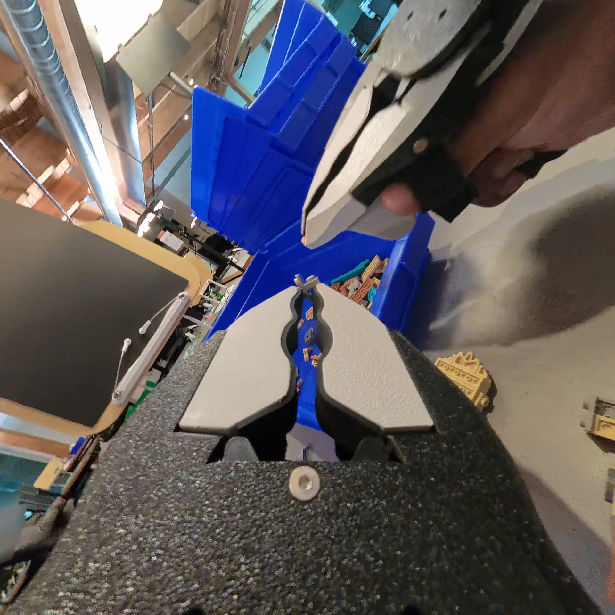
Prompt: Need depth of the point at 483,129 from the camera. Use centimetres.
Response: About 11.5 cm

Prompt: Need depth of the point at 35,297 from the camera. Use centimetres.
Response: About 43.0 cm

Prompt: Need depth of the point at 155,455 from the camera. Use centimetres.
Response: About 5.8 cm

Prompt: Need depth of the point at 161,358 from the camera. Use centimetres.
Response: About 220.1 cm

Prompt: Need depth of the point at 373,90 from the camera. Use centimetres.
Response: About 14.3 cm

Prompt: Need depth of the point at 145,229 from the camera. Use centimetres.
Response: About 151.7 cm

